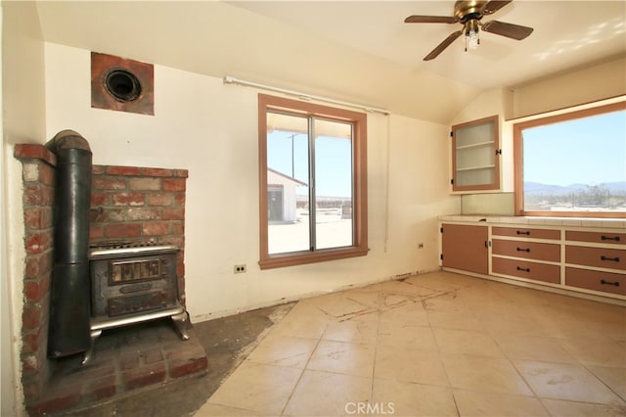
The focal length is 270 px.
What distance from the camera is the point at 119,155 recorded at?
2.04 meters

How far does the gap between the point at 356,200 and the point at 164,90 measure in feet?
7.45

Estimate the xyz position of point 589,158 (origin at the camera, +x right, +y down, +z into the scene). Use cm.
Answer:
(323, -59, 314)

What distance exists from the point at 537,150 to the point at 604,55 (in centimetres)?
111

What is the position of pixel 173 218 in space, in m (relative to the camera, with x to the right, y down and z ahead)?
(-1.11, 0.08, 2.13)

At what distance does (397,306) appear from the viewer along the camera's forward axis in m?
2.66

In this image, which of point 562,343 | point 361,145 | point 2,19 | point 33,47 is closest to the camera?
point 2,19

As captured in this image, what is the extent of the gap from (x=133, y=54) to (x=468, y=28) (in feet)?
8.26

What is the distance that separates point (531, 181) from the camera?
3.56 meters

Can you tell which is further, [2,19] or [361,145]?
[361,145]

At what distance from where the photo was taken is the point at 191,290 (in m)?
2.30

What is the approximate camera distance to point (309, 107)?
2.93 metres

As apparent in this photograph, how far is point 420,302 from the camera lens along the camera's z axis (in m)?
2.76

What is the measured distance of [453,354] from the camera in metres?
1.80

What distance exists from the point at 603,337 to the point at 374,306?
66.4 inches

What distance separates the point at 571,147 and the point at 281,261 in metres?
3.73

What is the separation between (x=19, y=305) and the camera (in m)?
1.19

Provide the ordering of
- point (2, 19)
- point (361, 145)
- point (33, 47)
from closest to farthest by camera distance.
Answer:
point (2, 19) < point (33, 47) < point (361, 145)

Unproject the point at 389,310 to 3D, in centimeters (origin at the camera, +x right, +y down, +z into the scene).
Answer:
(73, 98, 257)

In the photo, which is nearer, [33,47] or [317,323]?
[33,47]

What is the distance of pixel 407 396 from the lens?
1.41 meters

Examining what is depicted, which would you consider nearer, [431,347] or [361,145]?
[431,347]

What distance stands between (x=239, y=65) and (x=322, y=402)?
258 cm
